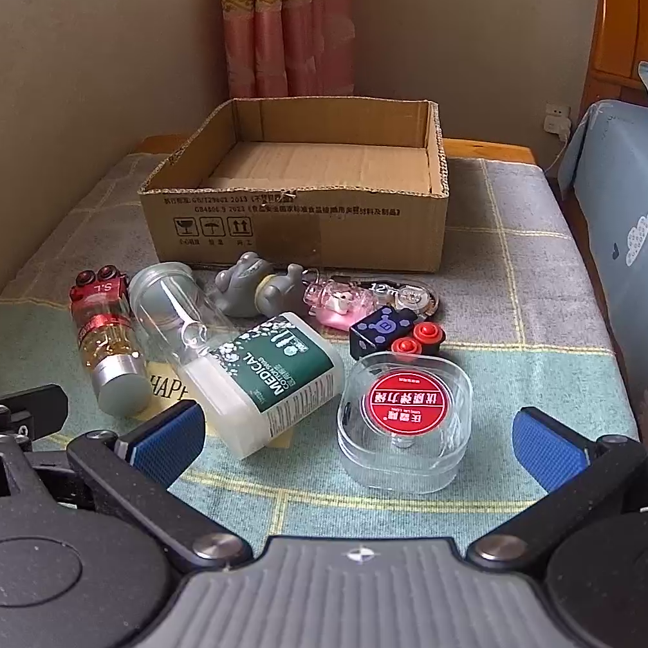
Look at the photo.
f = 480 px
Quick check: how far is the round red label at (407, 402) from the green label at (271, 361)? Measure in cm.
8 cm

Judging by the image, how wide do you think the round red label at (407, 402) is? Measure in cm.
5 cm

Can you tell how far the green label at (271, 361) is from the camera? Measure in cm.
28 cm

